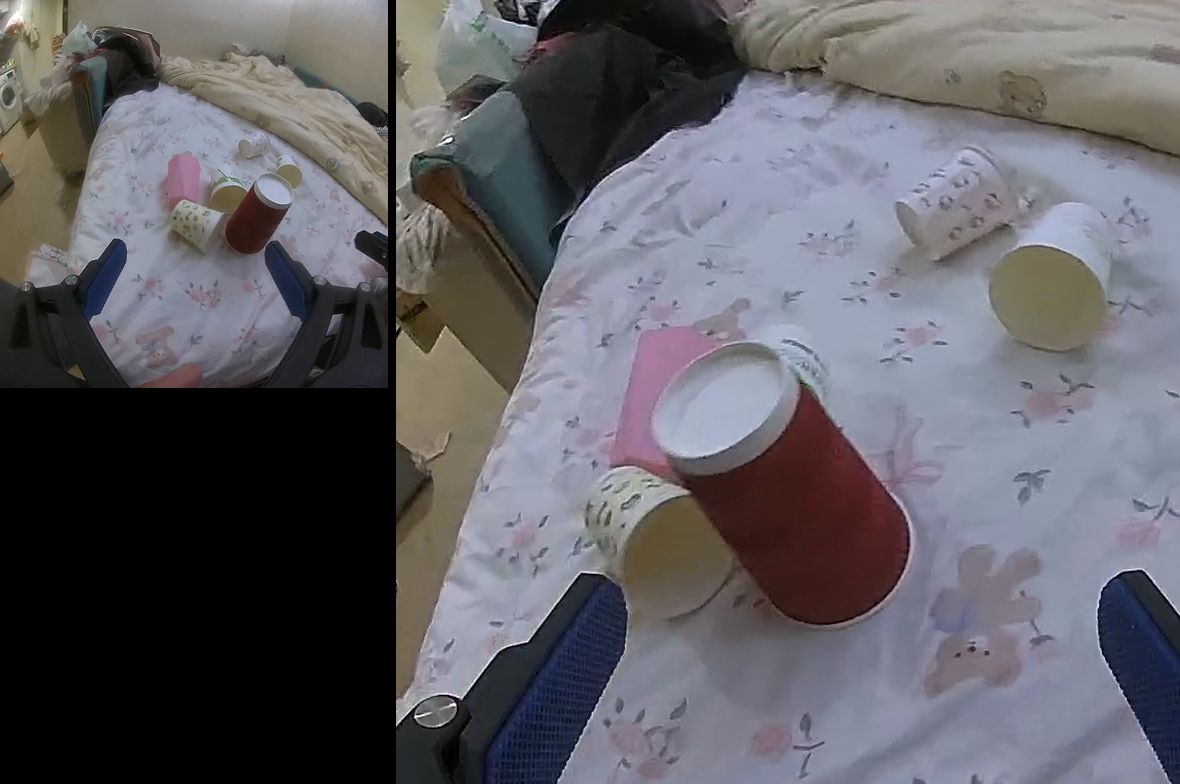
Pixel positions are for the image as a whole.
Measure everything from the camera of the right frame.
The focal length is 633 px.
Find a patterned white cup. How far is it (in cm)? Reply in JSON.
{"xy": [955, 203], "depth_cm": 42.9}
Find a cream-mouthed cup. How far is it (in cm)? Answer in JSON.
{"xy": [1052, 282], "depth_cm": 33.7}
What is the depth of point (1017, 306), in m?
0.361
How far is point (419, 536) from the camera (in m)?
1.264
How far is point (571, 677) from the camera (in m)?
0.091
